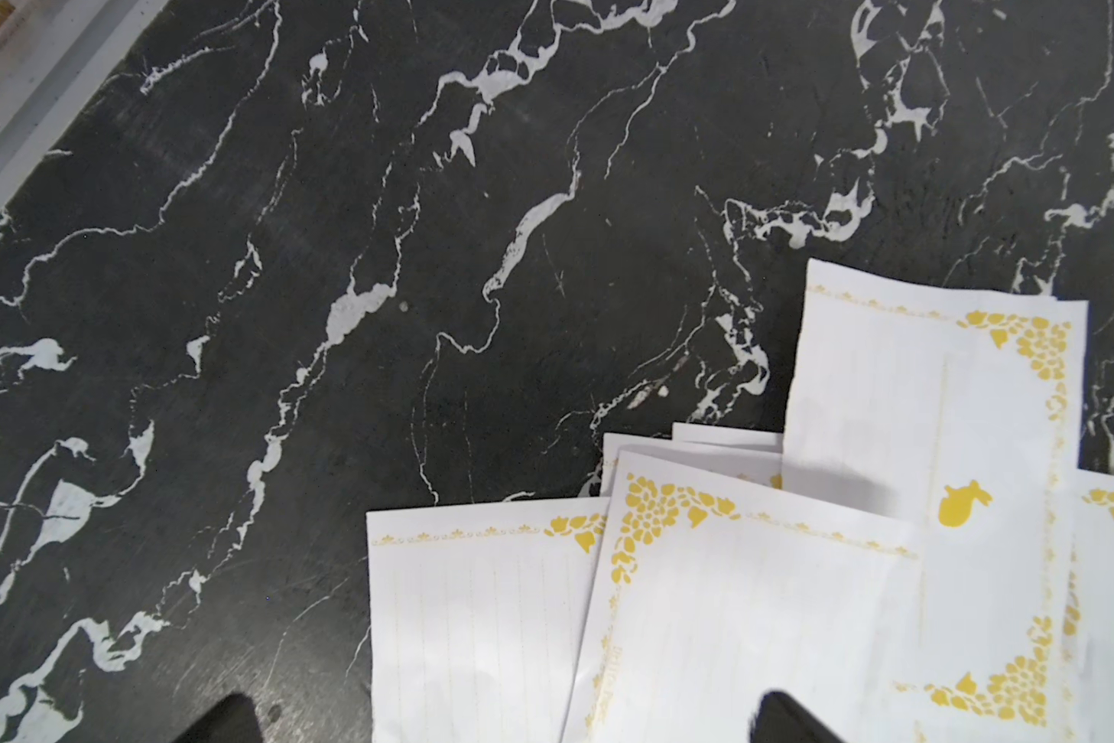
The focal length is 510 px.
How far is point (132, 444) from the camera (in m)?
0.17
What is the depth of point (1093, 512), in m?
0.20
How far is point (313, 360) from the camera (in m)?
0.17
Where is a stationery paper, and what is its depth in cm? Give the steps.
Location: (480, 573)
Opposite edges: (373, 704), (568, 699)
Apparent span = √((568 - 373)² + (704 - 699)²) = 195 px
Real span ≈ 6.5 cm
Depth = focal length · real span / apparent span = 510 · 6.5 / 195 = 17.0 cm
